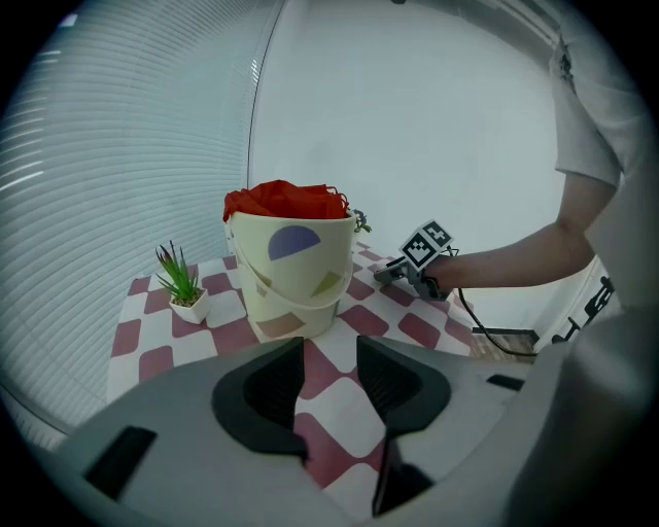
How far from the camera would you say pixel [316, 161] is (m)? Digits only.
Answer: 0.827
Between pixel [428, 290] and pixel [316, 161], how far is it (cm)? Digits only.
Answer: 90.3
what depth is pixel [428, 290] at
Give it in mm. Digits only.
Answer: 312
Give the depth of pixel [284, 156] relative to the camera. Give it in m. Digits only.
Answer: 0.819
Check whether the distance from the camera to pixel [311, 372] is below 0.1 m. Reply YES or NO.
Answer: NO
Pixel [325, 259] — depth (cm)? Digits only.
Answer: 17.8
